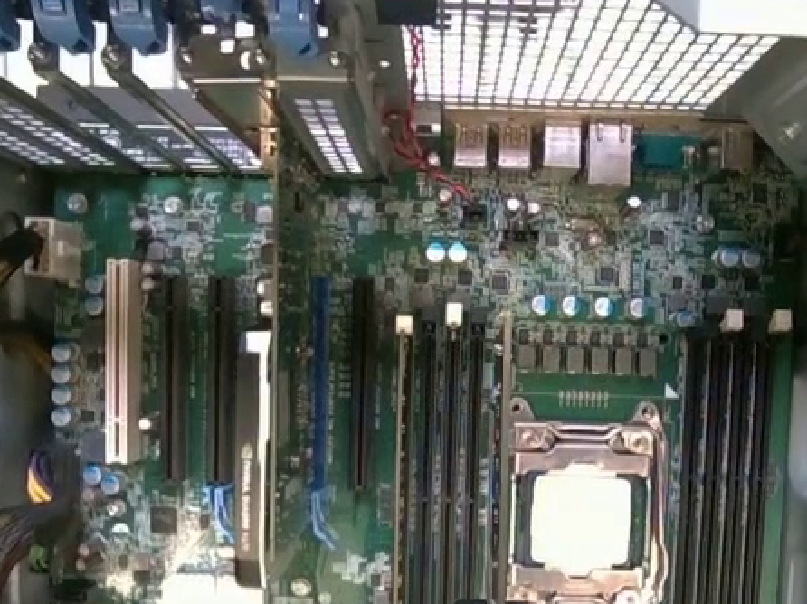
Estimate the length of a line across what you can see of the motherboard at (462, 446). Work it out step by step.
Actual span ≈ 30.6 cm
Edge pixels: (80, 461), (783, 435)
Span in pixels = sqrt((783 - 80)^2 + (461 - 435)^2) = 703 px
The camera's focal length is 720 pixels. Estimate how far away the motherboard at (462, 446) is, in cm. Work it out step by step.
Depth = focal length * actual span / span in pixels = 720 * 30.6 / 703 = 31.3 cm
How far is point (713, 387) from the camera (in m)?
0.31
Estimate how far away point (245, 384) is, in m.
0.24
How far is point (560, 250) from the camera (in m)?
0.31
